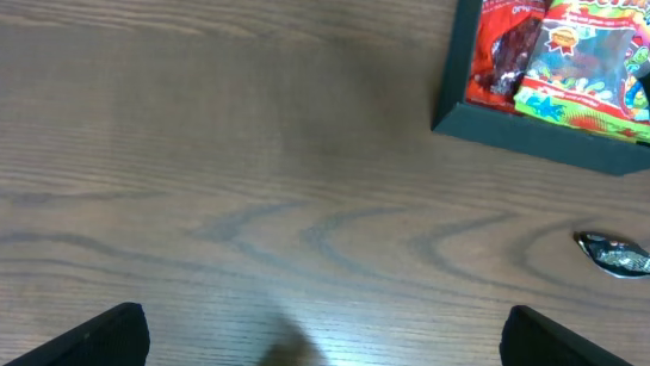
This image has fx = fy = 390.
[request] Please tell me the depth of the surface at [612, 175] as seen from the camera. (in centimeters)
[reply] 40.8 cm.
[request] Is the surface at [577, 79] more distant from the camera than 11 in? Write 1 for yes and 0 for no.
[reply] 1
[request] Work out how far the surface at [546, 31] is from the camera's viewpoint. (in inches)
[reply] 14.3 in.
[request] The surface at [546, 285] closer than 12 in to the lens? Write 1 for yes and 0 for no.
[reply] 0
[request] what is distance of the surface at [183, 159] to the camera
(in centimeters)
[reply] 40.2 cm.
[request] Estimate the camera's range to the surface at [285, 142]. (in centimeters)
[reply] 40.8 cm.
